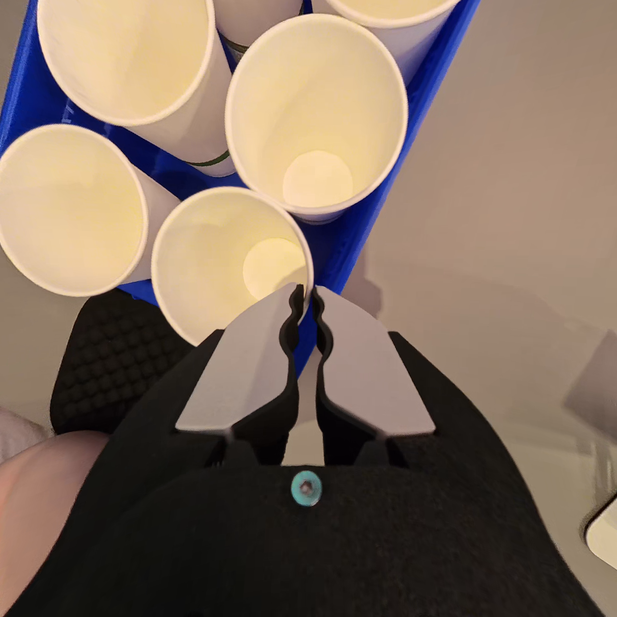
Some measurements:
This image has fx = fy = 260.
| sensor-to-pixel (226,33) distance | 17.9cm |
| depth reading for pixel (547,327) | 24.1cm |
| pixel (599,98) depth | 21.5cm |
| pixel (567,44) observed depth | 21.1cm |
| pixel (73,298) distance to camera | 26.6cm |
